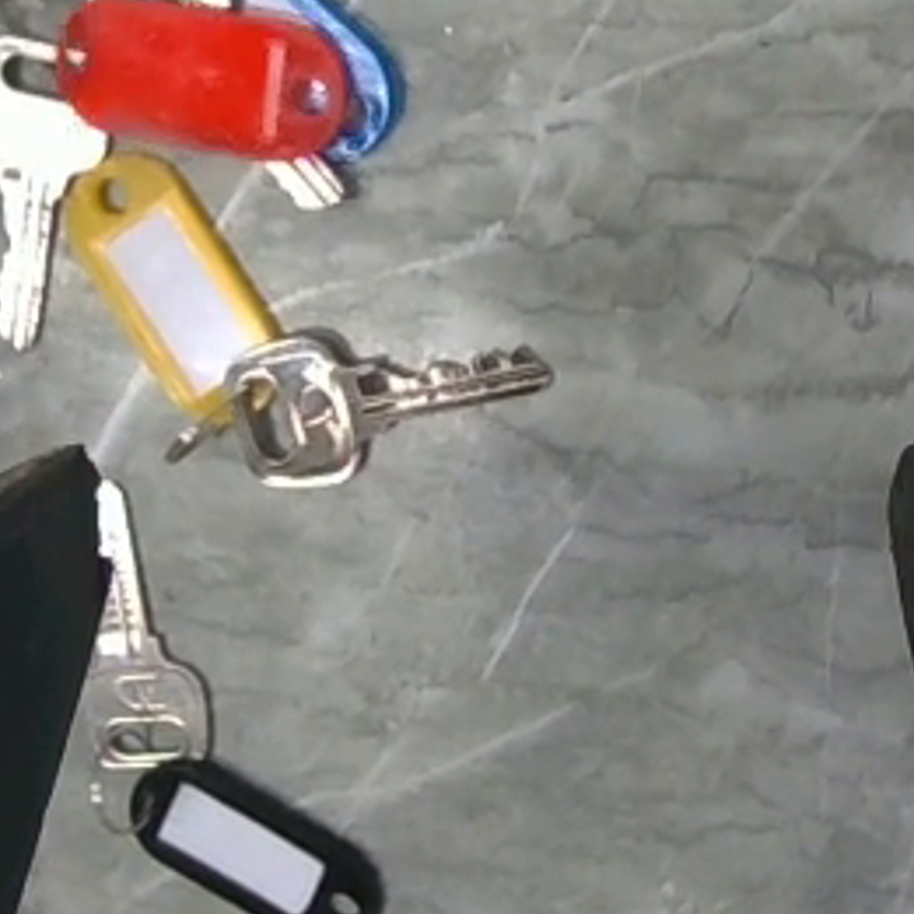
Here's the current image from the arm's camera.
**Suppose you trimmed away the left half of the picture. Would most of the black-tagged key near (208, 824) remain?
[A] yes
[B] no**
[B] no

**Taking image rows numbered from the top, is the row of the black-tagged key near (208, 824) minus the row of the red-tagged key near (159, 71) positive or negative?
[A] positive
[B] negative**
[A] positive

**Compared with the black-tagged key near (208, 824), does the red-tagged key near (159, 71) have more room between it and the photo's bottom edge?
[A] yes
[B] no**
[A] yes

